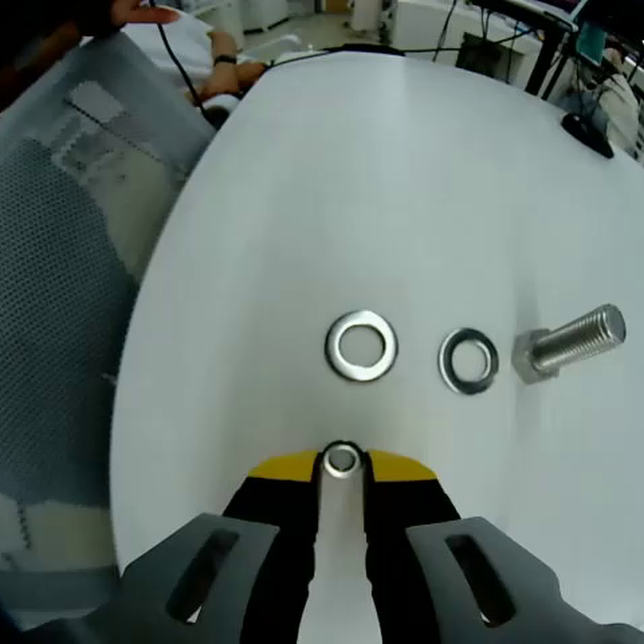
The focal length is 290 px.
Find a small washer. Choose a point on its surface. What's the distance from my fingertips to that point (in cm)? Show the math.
Where the fingertips would meet: pixel (342, 457), depth ≈ 12.5 cm
Small washer: pixel (360, 318), depth ≈ 14.3 cm
Forward = object depth - fingertip depth = 14.3 - 12.5 = 1.8 cm
Right of the fingertips ≈ 0.9 cm
Down from the fingertips ≈ -6.6 cm
Total distance = √(forward² + right² + down²) = √(1.8² + 0.9² + (-6.6)²) = 6.9 cm
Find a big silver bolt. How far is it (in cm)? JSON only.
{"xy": [542, 349], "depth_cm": 11.7}
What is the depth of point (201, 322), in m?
0.15
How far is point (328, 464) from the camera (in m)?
0.12
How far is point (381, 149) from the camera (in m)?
0.18
